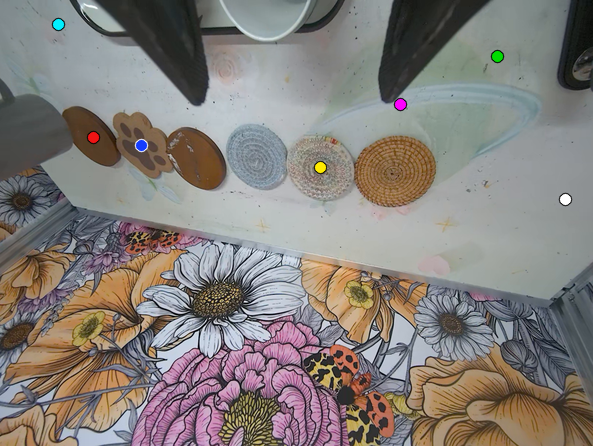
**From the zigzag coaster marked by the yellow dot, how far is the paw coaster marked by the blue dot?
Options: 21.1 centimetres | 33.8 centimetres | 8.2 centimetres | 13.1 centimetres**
33.8 centimetres

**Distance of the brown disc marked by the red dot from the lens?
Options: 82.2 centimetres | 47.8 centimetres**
47.8 centimetres

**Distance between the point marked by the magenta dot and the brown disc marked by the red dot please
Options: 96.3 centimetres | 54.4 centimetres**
54.4 centimetres

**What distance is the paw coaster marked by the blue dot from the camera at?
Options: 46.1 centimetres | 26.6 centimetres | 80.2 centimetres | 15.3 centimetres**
46.1 centimetres

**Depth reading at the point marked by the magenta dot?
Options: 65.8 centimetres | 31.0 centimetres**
31.0 centimetres

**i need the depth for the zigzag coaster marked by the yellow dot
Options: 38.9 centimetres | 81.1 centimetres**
38.9 centimetres

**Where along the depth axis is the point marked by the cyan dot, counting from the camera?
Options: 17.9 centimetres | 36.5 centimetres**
36.5 centimetres

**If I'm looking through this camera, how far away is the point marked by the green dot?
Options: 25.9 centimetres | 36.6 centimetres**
25.9 centimetres

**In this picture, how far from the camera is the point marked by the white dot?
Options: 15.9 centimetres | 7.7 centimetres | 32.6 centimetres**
32.6 centimetres

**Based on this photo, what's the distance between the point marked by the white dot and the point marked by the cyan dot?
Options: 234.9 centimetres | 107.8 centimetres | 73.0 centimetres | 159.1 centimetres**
73.0 centimetres

